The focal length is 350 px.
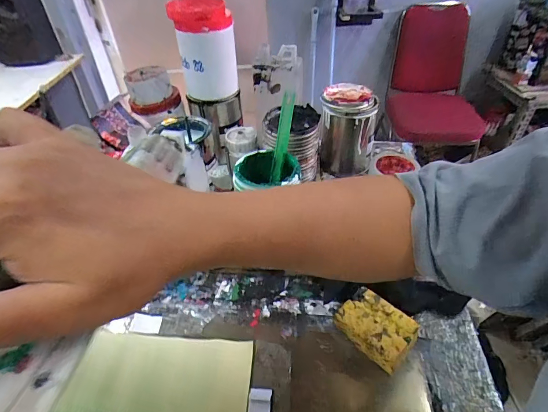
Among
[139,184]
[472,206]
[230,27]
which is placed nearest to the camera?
[139,184]

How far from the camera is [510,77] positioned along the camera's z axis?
1.72 m

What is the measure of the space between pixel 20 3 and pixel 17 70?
29.6 centimetres

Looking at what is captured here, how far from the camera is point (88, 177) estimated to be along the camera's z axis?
17.6cm

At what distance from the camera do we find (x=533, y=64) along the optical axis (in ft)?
5.41

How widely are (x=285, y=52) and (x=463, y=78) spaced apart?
1.64m

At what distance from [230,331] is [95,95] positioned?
1821 mm

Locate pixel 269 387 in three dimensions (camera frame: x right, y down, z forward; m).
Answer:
(-0.005, 0.226, 0.437)

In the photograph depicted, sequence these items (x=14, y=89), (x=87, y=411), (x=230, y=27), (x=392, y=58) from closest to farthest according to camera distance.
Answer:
1. (x=87, y=411)
2. (x=230, y=27)
3. (x=14, y=89)
4. (x=392, y=58)

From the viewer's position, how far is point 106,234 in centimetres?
16.3

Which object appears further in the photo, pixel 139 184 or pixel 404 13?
pixel 404 13

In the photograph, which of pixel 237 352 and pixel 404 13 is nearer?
pixel 237 352

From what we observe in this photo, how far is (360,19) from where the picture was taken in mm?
1769

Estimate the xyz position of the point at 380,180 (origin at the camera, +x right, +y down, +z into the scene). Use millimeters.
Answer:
(96, -23, 313)

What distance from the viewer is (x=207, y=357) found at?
464mm

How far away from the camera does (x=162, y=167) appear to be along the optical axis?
0.27 m

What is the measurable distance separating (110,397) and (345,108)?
0.59m

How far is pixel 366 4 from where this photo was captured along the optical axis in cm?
170.9

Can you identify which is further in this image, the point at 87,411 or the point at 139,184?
the point at 87,411

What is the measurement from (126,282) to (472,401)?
439 mm

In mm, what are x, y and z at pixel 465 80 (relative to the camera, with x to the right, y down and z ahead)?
(1040, -682, 1898)

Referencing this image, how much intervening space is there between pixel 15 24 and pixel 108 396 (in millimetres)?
1790

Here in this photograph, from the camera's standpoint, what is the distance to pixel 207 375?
443 millimetres
